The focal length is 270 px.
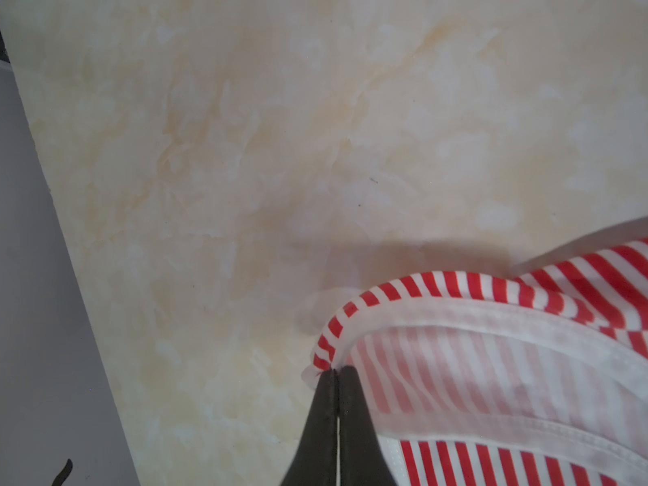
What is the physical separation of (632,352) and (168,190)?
0.256 metres

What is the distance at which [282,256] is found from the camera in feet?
0.544

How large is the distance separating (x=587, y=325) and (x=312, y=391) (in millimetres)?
138

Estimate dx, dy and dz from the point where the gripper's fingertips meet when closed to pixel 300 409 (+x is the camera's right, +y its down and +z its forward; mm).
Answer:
(-17, 47, 75)

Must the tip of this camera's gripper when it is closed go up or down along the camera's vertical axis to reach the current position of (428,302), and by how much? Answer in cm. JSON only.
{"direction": "up", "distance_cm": 2.3}

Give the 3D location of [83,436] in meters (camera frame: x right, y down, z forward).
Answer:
(-0.211, 0.159, 0.253)

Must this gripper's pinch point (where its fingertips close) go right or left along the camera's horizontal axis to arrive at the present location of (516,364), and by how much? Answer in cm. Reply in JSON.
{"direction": "right", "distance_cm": 8.0}

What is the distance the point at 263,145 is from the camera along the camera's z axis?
16.4 centimetres

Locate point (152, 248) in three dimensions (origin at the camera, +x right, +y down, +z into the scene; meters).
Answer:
(-0.126, 0.003, 0.205)

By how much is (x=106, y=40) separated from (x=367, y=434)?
288 millimetres

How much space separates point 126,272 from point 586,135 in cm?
29.2

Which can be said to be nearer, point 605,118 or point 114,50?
point 605,118

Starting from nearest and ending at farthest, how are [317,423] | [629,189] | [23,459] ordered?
[317,423] → [629,189] → [23,459]

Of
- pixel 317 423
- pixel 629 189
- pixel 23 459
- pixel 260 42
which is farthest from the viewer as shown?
pixel 23 459

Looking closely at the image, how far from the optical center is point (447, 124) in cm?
12.6

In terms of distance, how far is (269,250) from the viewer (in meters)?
0.169

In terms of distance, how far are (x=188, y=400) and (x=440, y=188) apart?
21.6cm

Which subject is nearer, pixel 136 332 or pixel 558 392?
pixel 558 392

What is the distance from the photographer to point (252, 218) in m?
0.171

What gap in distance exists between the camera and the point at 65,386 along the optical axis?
0.252 metres

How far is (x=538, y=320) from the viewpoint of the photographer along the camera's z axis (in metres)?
0.107

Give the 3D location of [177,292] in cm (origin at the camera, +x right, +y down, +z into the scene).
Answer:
(-10.4, 3.3, 20.0)

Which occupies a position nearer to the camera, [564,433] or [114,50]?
[564,433]

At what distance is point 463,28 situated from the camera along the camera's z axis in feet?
0.394

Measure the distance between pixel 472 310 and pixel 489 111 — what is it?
0.276 ft

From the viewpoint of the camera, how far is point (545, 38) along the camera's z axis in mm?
110

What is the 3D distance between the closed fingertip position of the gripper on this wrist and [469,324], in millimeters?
64
